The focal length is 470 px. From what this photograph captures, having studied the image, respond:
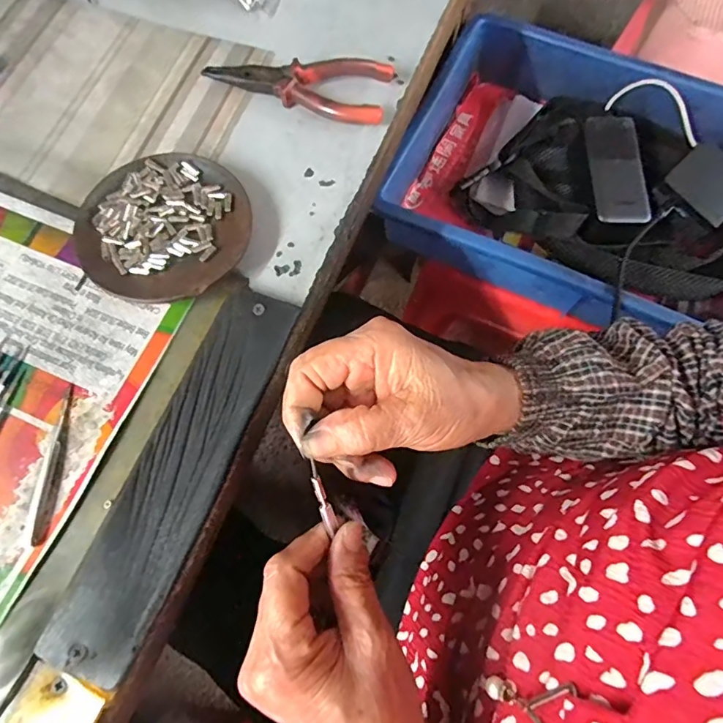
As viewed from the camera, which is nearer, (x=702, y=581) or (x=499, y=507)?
(x=702, y=581)

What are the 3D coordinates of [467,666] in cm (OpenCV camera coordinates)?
(6.4, 18.4, 28.2)

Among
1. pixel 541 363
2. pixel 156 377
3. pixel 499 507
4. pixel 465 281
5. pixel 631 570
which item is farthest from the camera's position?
pixel 465 281

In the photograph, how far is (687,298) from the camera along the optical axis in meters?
0.474

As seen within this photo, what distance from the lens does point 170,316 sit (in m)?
0.309

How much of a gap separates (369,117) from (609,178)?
279 mm

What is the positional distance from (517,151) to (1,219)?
48.8 centimetres

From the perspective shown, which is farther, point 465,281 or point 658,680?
point 465,281

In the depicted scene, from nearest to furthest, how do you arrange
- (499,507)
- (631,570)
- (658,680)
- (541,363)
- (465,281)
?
(658,680), (631,570), (541,363), (499,507), (465,281)

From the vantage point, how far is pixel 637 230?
0.471 metres

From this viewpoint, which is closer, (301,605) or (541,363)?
(301,605)

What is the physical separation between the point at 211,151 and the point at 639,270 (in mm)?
416

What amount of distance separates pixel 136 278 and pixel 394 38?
29.4cm

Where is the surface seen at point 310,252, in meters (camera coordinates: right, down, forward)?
(-0.036, -0.076, 0.327)

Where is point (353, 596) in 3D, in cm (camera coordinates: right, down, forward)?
(-0.4, 11.1, 22.0)

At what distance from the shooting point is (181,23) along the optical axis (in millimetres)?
399

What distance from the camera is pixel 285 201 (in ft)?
1.122

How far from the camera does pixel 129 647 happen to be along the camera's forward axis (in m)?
0.242

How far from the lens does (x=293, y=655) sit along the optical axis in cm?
19.3

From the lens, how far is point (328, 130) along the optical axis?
359 millimetres

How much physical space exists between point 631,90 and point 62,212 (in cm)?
57.2

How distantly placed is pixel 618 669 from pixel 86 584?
10.27 inches

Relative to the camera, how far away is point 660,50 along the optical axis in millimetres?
731
